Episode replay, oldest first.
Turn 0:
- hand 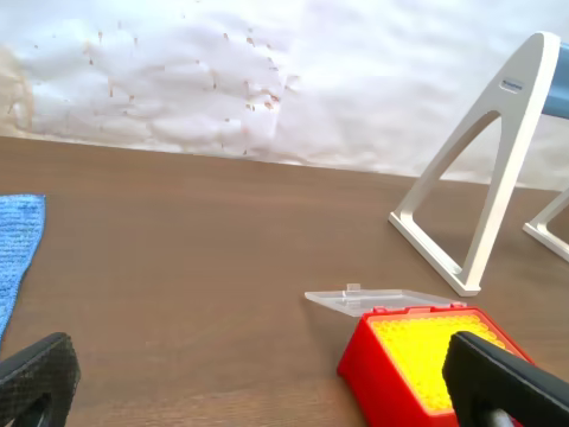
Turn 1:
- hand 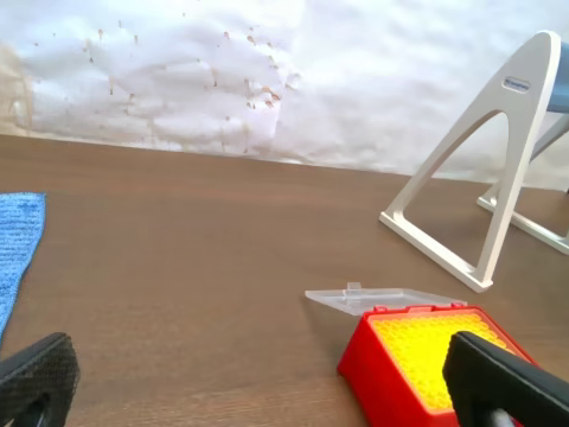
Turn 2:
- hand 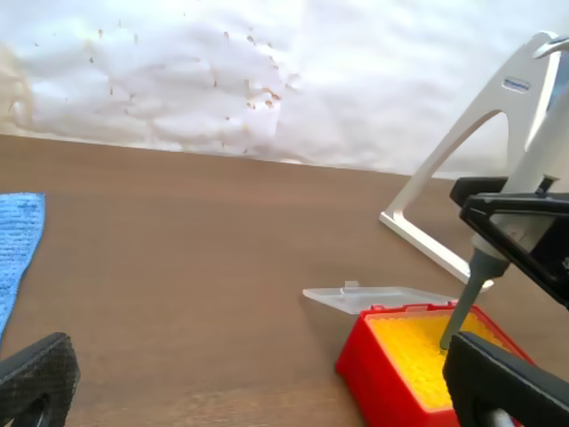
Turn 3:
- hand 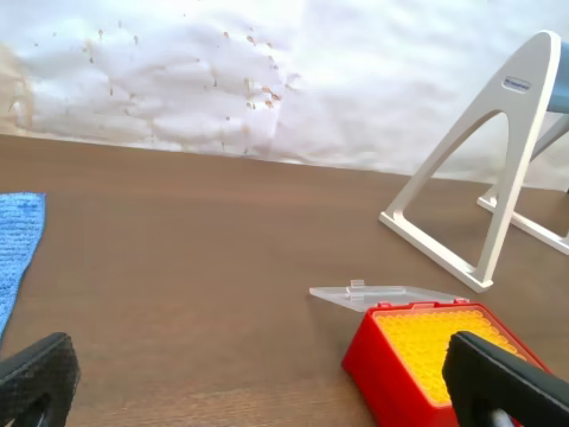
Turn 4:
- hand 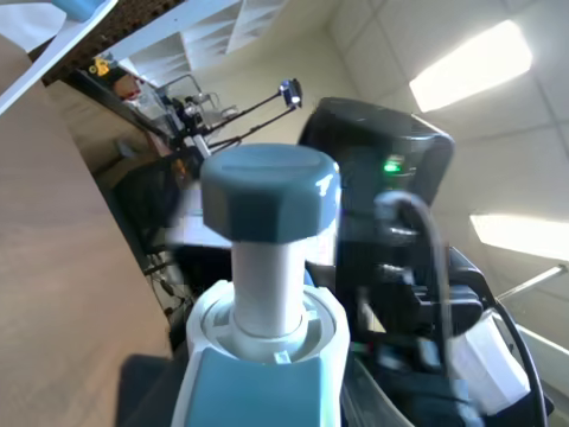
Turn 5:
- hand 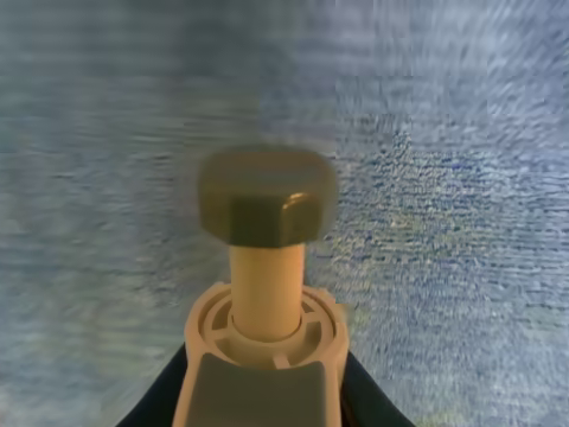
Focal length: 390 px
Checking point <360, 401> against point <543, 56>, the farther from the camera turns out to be point <543, 56>.
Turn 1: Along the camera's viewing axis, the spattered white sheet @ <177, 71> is 541 mm out.
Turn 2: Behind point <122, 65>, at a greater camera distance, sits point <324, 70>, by 113 mm.
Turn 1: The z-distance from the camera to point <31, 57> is 466 mm.
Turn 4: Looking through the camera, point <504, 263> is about 3100 mm away.
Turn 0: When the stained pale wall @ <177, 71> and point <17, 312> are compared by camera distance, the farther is the stained pale wall @ <177, 71>.
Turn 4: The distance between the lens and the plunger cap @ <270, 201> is 58 mm.
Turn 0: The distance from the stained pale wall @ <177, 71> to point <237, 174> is 172 mm.
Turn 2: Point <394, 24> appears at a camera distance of 631 mm.
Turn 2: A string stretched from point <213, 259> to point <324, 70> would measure 386 mm.
